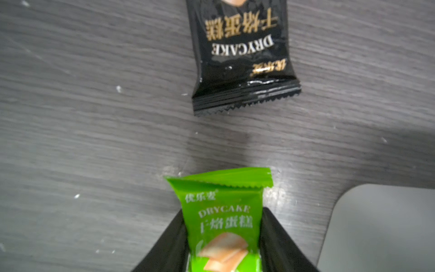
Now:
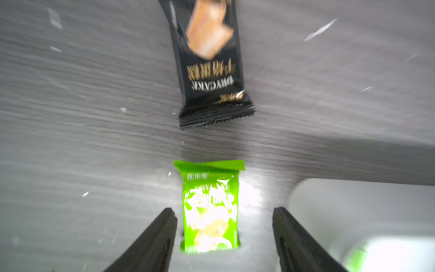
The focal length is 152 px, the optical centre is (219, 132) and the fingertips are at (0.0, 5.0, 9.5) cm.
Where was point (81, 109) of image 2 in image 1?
[65, 88]
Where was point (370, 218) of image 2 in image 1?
out of view
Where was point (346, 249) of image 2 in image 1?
out of view
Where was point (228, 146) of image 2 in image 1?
[257, 139]
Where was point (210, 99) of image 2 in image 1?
[238, 70]
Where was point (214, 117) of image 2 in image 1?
[242, 98]
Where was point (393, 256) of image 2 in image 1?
out of view
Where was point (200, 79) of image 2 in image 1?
[224, 40]
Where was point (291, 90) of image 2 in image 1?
[348, 63]
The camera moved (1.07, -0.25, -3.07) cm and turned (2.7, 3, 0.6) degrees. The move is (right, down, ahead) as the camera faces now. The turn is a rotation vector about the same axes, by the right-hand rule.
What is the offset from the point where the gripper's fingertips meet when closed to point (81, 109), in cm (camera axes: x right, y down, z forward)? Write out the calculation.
Same point in image 1: (65, 88)
Lens distortion: small
With the camera's turn undone = (65, 88) rotated by (-2.7, -3, -0.6) degrees = (50, 95)
Parallax in x = 50 - 81 = -31 px
Pixels from centre = 50 - 219 = -169 px
Depth = (focal length * move right - pixels from centre * move ahead) / parallax = (152 * 1.07 - (-169) * (-3.07)) / (-31) = (162.64 - 518.83) / (-31) = -356.19 / (-31) = 11.5 cm
Right of the camera ≈ -10.5 cm
Down from the camera ≈ -1.6 cm
From the fingertips = (right, down, depth) - fingertips = (-10.5, -1.6, 11.5) - (0.0, 5.0, 9.5) = (-10.5, -6.6, 2.0) cm
If I closed now, would that point be between the fingertips? no
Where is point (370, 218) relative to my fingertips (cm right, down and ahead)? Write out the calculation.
Same point in image 1: out of view, so can't triangulate
Depth by eye ≈ 9.4 cm
Right of the camera ≈ 9.4 cm
Down from the camera ≈ 5.0 cm
From the fingertips = (right, down, depth) - fingertips = (9.4, 5.0, 9.4) - (0.0, 5.0, 9.5) = (9.4, 0.0, -0.1) cm
If I closed now, would that point be between the fingertips? no
